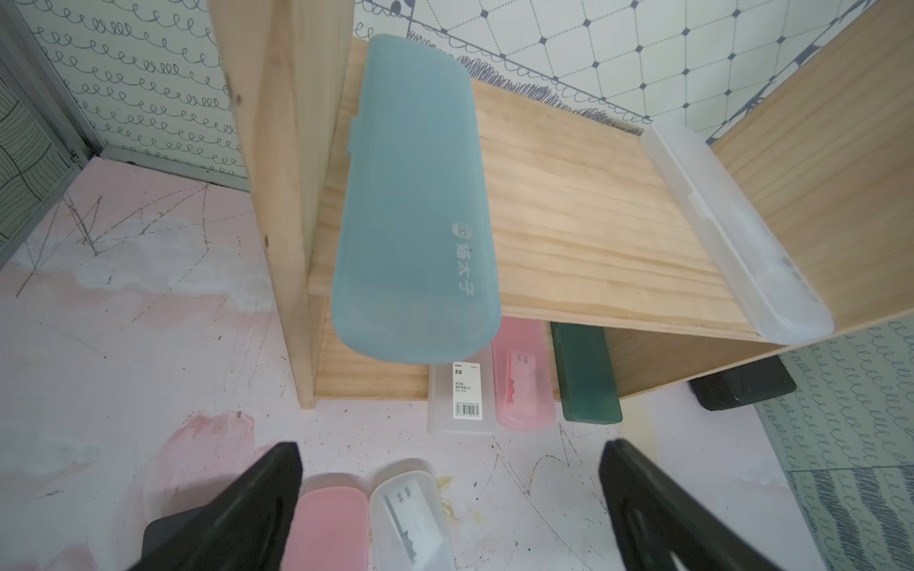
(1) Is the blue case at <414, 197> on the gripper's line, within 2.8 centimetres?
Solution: No.
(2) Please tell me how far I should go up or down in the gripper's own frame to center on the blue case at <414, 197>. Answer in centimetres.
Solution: 5.0 centimetres up.
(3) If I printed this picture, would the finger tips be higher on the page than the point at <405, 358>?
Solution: No.
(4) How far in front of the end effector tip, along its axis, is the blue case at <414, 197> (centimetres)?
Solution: 9.6 centimetres.
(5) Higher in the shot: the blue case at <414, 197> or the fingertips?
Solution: The blue case at <414, 197>.
